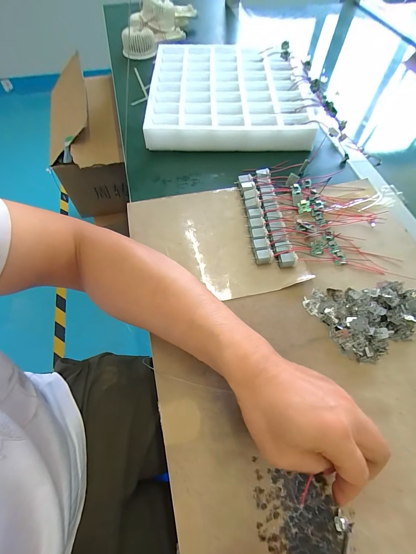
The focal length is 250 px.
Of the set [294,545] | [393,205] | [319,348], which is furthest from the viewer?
[393,205]

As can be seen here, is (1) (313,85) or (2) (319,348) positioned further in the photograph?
(1) (313,85)

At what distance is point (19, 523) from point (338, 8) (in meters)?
1.474

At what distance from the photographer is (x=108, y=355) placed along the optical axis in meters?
0.486

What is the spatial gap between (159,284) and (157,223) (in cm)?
17.3

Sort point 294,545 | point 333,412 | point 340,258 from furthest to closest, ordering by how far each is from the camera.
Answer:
point 340,258
point 294,545
point 333,412

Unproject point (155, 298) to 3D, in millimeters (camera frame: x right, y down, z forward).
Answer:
(-54, 24, 256)

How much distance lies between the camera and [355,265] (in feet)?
1.165

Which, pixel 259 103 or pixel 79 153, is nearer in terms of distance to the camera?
pixel 259 103

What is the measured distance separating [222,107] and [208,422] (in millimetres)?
532

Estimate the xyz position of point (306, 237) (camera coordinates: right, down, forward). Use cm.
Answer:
(14.6, -5.5, 37.5)

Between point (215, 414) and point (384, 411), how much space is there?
7.24 inches

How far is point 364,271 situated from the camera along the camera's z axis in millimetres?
351

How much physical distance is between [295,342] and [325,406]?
4.81 inches

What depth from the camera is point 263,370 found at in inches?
8.19

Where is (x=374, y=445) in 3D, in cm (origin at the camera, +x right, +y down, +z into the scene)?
(13.2, 13.4, 18.2)

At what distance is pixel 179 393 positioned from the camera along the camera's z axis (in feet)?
0.864

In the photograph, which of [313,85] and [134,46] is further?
[134,46]

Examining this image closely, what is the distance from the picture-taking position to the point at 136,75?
26.05 inches

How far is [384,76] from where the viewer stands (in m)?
1.142

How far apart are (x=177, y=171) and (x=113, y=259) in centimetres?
26.4

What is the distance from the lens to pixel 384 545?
0.641 feet

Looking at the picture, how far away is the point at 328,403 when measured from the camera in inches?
7.13
